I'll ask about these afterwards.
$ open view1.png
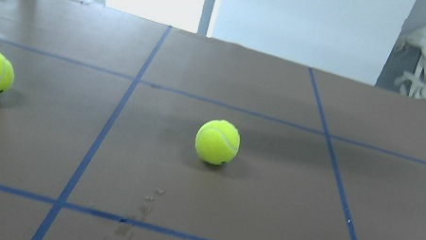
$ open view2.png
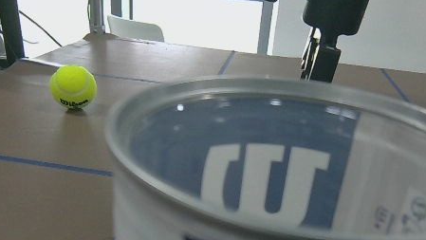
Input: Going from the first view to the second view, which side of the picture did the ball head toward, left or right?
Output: Left.
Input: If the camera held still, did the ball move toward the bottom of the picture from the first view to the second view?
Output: No.
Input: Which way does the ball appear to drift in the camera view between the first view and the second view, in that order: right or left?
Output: Left.
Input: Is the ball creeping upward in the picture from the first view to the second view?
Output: Yes.
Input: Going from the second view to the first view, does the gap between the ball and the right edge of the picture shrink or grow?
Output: Shrink.
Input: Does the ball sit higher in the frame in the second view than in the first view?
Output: Yes.
